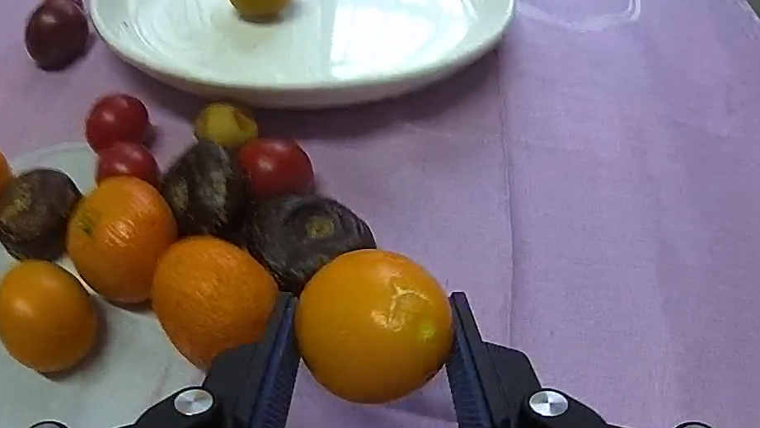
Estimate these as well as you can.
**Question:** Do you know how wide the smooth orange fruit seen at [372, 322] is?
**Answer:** approximately 1.3 inches

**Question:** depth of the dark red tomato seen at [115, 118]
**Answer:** approximately 7.8 inches

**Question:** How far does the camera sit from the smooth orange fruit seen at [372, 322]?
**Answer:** approximately 3.9 inches

